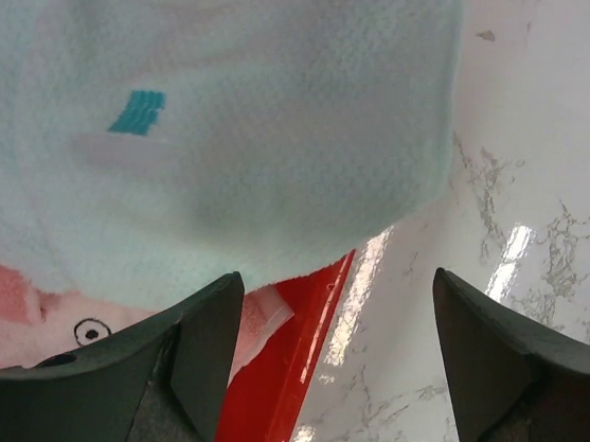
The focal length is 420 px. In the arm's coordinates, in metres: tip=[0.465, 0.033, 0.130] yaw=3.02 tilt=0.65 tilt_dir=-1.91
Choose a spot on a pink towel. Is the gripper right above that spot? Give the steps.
Pink towel: pixel (39, 326)
Spot straight below the gripper: (326, 256)
Error right in the picture: about -0.151 m
Error up in the picture: about -0.053 m
Picture right, in the arm's axes = (cos(yaw), sin(yaw)) = (cos(3.02), sin(3.02)) = (-0.993, 0.121)
Picture up, in the arm's axes = (-sin(yaw), cos(yaw)) = (-0.121, -0.993)
Move = error right * picture right + error up * picture up = -0.151 * (-0.993, 0.121) + (-0.053) * (-0.121, -0.993) = (0.156, 0.034) m
New position = tip + move = (0.465, 0.033) + (0.156, 0.034) = (0.621, 0.067) m
Distance to move = sqrt(0.156^2 + 0.034^2) = 0.160 m
Lined up (within 0.02 m)? 0.160 >= 0.02, so no
